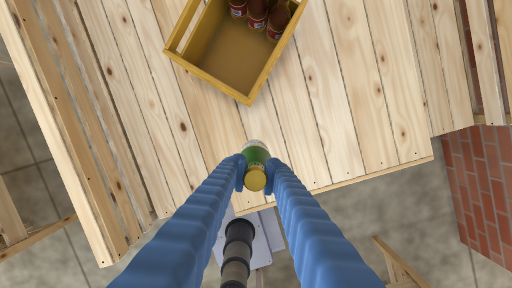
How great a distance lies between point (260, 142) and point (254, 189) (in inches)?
6.92

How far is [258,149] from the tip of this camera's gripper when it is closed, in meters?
0.056

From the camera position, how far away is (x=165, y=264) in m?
0.077

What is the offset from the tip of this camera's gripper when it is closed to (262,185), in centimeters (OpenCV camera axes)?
(0.9, 0.9, -4.0)

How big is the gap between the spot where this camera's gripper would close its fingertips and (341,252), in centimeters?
20.6

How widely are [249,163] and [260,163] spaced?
0.016 metres

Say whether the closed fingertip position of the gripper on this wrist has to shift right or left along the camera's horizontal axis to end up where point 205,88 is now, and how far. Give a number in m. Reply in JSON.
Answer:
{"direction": "left", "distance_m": 0.172}

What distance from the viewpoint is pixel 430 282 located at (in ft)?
5.616

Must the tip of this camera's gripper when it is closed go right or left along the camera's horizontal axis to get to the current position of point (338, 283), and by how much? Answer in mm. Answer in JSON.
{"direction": "right", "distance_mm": 32}

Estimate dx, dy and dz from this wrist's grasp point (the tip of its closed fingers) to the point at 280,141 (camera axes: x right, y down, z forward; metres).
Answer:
(0.088, -0.050, 0.461)

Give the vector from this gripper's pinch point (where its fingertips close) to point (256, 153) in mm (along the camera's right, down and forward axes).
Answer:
(2, -26, 32)

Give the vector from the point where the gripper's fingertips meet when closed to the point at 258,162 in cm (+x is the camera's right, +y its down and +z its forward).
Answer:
(0.5, -1.5, 0.5)

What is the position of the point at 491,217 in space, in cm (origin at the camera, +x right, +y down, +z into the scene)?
(149.3, 46.6, 136.2)

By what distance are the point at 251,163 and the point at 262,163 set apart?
0.020m

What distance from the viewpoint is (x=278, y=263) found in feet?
5.515

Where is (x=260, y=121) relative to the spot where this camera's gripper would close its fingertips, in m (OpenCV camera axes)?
(0.017, -0.120, 0.452)

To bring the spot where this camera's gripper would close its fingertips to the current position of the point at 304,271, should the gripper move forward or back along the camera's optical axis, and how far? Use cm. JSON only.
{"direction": "back", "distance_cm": 19.2}

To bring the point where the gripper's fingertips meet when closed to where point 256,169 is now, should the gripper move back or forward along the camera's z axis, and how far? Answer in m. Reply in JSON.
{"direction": "back", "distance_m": 0.041}

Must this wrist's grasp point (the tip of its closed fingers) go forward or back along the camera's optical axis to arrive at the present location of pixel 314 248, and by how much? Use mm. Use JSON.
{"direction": "back", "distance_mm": 198}

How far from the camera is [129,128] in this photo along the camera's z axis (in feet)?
3.376
